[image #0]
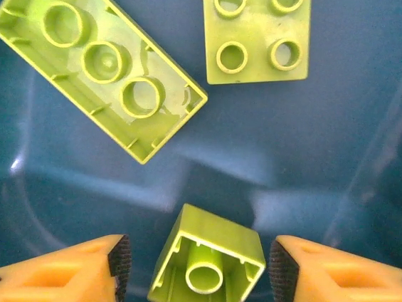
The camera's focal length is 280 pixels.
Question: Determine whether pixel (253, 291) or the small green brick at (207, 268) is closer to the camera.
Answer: the small green brick at (207, 268)

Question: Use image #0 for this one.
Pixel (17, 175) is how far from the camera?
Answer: 4.3 in

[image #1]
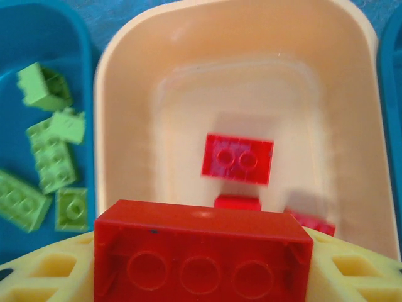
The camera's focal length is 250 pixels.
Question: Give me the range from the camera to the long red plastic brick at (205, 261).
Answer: 2.5 in

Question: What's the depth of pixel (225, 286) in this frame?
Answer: 2.5 in

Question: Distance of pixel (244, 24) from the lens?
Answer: 6.5 in

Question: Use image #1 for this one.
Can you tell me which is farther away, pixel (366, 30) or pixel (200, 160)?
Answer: pixel (200, 160)

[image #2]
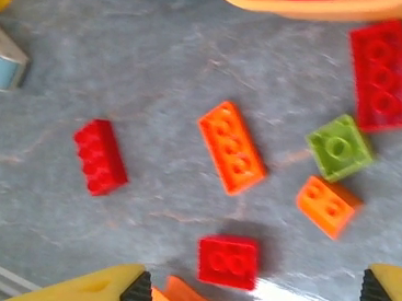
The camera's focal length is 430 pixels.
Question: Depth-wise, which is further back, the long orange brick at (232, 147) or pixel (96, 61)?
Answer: pixel (96, 61)

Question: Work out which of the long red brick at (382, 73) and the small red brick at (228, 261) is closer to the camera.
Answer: the long red brick

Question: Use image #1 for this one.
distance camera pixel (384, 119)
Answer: 4.8 in

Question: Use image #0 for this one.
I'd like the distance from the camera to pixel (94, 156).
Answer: 4.2 in

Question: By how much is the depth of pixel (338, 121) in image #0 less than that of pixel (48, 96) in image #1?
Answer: 4.0 in

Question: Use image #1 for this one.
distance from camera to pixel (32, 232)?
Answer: 8.8 in

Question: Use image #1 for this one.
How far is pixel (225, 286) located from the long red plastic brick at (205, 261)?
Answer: 0.3 in

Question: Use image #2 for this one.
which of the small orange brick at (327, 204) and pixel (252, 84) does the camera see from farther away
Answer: pixel (252, 84)

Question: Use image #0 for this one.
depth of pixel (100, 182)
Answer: 4.4 in

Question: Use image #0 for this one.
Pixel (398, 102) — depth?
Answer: 3.8 in

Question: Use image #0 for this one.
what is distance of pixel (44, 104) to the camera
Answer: 4.0 in

